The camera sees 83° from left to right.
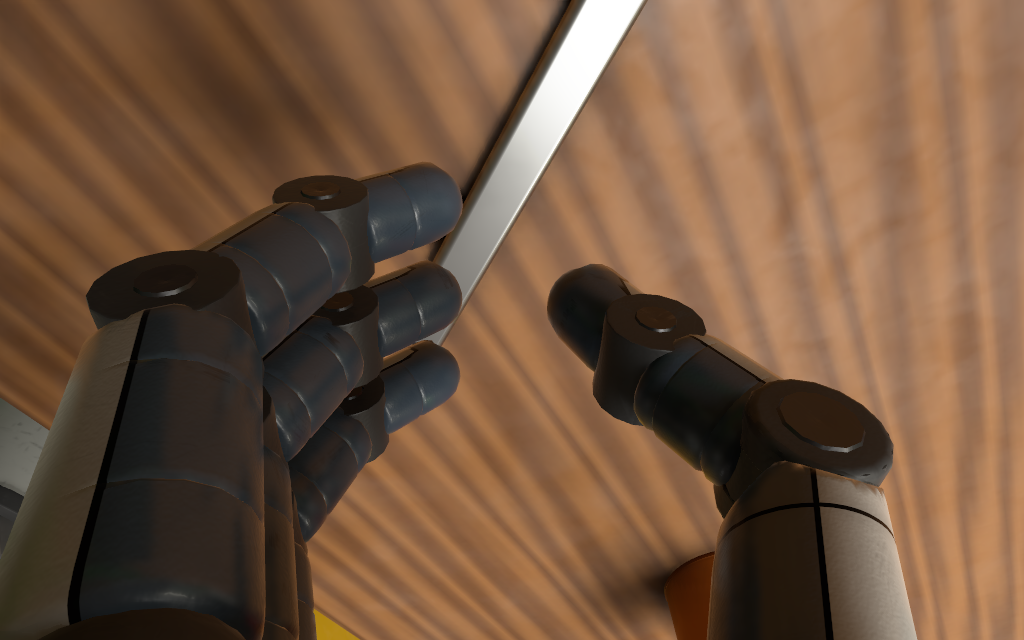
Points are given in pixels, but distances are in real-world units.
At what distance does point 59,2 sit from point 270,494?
0.236 m

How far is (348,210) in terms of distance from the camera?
0.097m

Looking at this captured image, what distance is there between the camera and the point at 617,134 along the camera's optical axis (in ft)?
0.816

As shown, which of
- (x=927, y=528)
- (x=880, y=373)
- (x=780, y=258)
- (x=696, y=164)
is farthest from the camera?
(x=927, y=528)

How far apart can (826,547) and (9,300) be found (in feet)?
1.178

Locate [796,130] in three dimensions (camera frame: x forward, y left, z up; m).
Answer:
(0.250, -0.122, 0.082)

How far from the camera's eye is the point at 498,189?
248 mm

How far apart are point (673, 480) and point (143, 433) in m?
0.368

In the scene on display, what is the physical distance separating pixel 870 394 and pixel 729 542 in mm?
319

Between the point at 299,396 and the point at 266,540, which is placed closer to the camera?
the point at 266,540

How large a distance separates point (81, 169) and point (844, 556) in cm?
30.3

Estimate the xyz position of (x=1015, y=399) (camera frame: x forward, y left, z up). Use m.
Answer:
(0.348, -0.301, -0.048)

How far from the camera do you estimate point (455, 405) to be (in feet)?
1.101

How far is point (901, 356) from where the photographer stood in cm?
32.6

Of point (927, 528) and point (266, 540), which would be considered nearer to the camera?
point (266, 540)

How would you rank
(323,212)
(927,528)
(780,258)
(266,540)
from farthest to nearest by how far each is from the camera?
(927,528) → (780,258) → (323,212) → (266,540)

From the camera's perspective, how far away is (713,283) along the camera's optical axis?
294 mm

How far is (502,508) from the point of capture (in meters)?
0.391

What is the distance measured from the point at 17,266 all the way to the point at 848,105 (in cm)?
38.3

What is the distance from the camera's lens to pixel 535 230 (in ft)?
0.897

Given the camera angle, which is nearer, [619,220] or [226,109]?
[226,109]

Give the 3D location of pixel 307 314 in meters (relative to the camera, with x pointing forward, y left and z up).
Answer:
(0.092, 0.032, 0.001)

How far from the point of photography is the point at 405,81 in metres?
0.234
